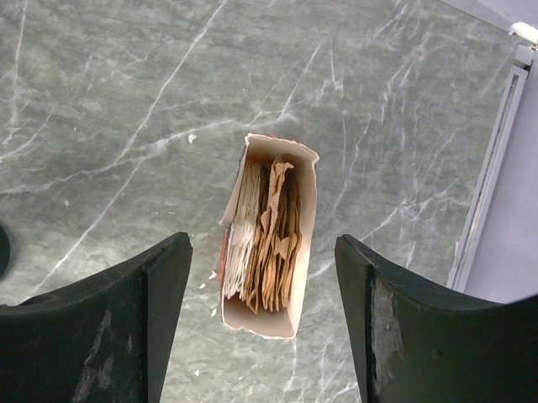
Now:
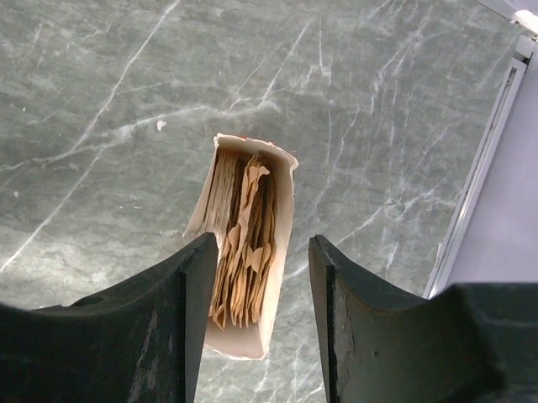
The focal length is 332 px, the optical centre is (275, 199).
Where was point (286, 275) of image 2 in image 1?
[310, 275]
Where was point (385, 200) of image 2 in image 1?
[400, 201]
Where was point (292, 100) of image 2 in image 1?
[309, 112]
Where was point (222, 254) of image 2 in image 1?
[253, 243]
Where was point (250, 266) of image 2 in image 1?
[278, 254]
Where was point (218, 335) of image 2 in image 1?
[251, 319]
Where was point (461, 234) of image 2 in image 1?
[478, 234]
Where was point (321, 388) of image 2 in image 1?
[349, 388]
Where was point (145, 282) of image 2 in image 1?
on the gripper
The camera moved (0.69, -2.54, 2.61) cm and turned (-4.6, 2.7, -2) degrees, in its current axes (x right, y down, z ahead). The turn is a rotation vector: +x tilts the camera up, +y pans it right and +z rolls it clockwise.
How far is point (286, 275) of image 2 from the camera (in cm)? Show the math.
Same point in image 1: (310, 275)
Lens distortion: small
Corrected for the turn = (310, 275) rotated by (4.6, -2.7, 2) degrees = (292, 248)
Disparity in y = 248 - 275 = -27 px
Pixels from centre = 248 - 199 = 49 px
Depth = (focal length * move down - pixels from centre * move ahead) / disparity = (332 * (-2.54) - 49 * 2.61) / (-27) = (-843.28 - 127.89) / (-27) = -971.17 / (-27) = 36.0 cm
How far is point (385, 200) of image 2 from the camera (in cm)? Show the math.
Same point in image 1: (400, 201)
Lens distortion: small
Corrected for the turn = (400, 201) rotated by (4.6, -2.7, 2) degrees = (383, 179)
Disparity in y = 179 - 200 = -21 px
Pixels from centre = 179 - 199 = -20 px
Depth = (focal length * move down - pixels from centre * move ahead) / disparity = (332 * (-2.54) - (-20) * 2.61) / (-21) = (-843.28 - (-52.2)) / (-21) = -791.08 / (-21) = 37.7 cm
